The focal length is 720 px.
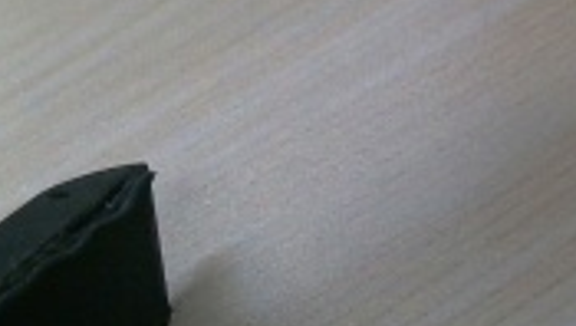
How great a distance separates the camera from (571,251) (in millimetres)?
97

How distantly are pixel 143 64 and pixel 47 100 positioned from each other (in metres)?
0.016

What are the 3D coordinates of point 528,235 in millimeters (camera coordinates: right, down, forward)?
(35, 11, 100)

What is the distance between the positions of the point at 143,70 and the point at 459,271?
0.061 meters

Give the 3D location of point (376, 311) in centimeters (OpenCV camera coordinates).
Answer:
(1.3, 2.1, 10.0)

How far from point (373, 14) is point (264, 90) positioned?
0.88 inches

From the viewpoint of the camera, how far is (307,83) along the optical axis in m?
0.117

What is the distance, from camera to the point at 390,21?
0.392ft

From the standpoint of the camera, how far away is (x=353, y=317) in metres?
0.100

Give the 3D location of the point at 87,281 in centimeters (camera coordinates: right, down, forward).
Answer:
(-1.9, 1.2, 7.8)

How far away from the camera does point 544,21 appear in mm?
114

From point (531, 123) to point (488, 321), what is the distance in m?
0.032

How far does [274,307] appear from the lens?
0.103 metres

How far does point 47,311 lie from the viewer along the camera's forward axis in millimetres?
73

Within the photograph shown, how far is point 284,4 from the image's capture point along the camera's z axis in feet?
0.410

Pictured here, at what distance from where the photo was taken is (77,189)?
86mm
